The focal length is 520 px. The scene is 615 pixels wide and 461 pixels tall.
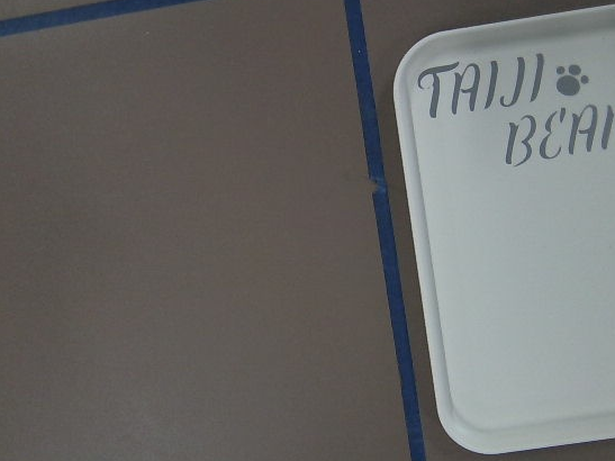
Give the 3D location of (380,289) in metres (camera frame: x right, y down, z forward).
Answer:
(0.048, 0.039, 0.340)

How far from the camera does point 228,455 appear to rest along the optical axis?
35.4 centimetres

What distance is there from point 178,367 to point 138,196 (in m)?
0.12

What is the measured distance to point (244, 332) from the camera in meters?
0.35

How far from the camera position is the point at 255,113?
33.6 centimetres

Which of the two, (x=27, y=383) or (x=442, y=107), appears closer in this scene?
(x=442, y=107)

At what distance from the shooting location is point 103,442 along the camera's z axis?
35.9 cm

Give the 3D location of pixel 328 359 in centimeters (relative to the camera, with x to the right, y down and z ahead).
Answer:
(1.4, 8.6, 34.5)

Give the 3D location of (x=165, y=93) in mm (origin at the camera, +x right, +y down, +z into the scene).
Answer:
(-90, -87, 339)

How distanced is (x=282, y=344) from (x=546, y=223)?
0.615ft

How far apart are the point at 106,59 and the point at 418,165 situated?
211 millimetres

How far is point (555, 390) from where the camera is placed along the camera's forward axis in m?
0.34

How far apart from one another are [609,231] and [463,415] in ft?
0.50

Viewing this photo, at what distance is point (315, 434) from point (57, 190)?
0.772ft

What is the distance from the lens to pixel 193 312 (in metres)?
0.35

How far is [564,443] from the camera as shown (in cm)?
33.4

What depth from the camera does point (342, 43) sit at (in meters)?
0.33

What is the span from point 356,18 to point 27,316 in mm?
292

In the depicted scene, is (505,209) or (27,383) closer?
(505,209)

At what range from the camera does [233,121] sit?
1.108 feet
